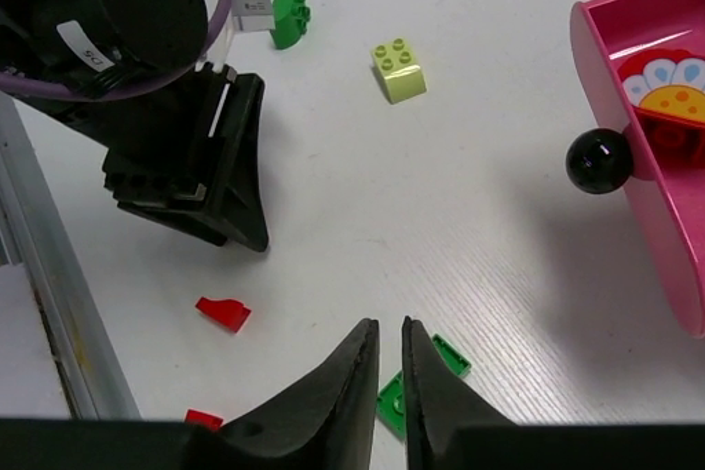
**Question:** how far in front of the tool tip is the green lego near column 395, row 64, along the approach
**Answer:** 33.5 cm.

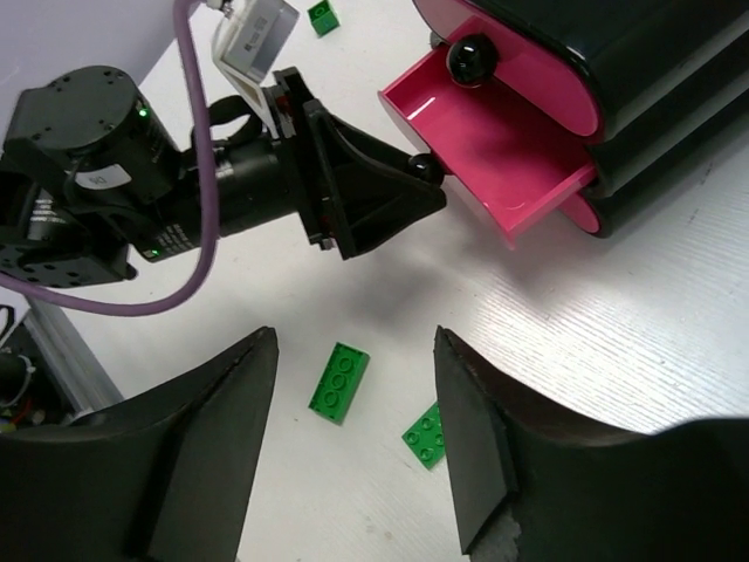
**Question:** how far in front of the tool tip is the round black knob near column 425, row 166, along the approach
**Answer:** 19.3 cm.

